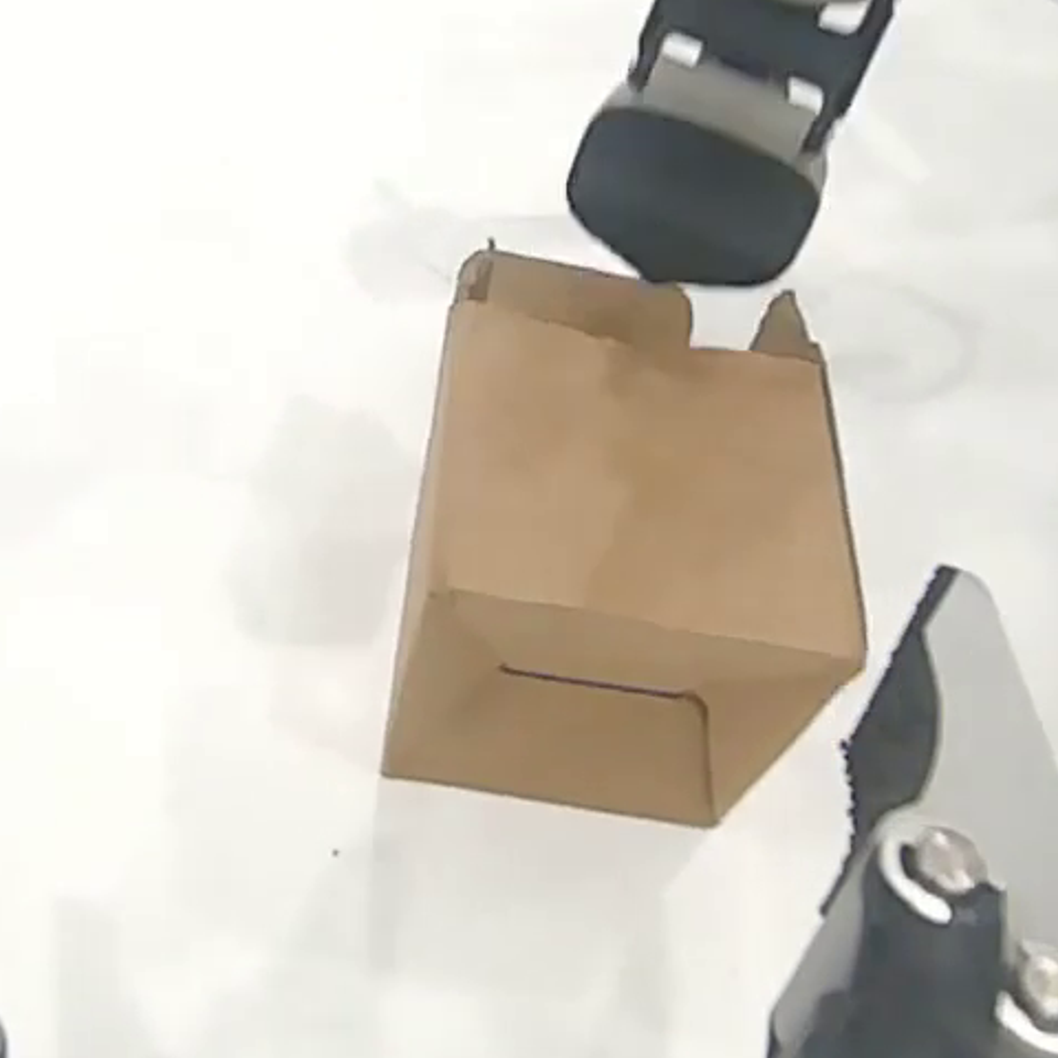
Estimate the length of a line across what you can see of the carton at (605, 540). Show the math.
Actual span ≈ 8.4 cm
Edge pixels: (417, 512), (859, 579)
Span in pixels = √((859 - 417)² + (579 - 512)²) = 447 px
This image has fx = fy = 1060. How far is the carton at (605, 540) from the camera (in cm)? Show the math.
Distance from the camera = focal length × actual span / span in pixels = 1060 × 8.4 / 447 = 19.9 cm
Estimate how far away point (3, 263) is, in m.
0.345
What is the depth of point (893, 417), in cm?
34.4
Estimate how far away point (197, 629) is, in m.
0.267
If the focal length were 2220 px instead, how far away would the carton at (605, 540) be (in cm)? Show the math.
Distance from the camera = focal length × actual span / span in pixels = 2220 × 8.4 / 447 = 41.7 cm
